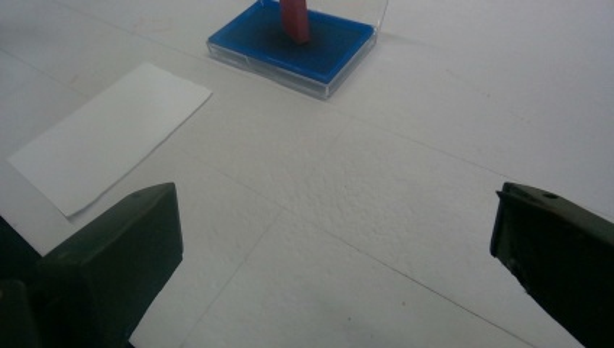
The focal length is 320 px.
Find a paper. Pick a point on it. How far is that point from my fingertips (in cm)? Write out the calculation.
Where the fingertips would meet: at (331, 192), depth ≈ 11.2 cm
Paper: at (86, 152), depth ≈ 24.9 cm
Forward = object depth - fingertip depth = 24.9 - 11.2 = 13.7 cm
Right of the fingertips ≈ -18.5 cm
Down from the fingertips ≈ -2.3 cm
Total distance = sqrt(forward^2 + right^2 + down^2) = sqrt(13.7^2 + (-18.5)^2 + (-2.3)^2) = 23.1 cm
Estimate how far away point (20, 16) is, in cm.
38.8
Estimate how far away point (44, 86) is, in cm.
30.5
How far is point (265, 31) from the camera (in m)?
0.296
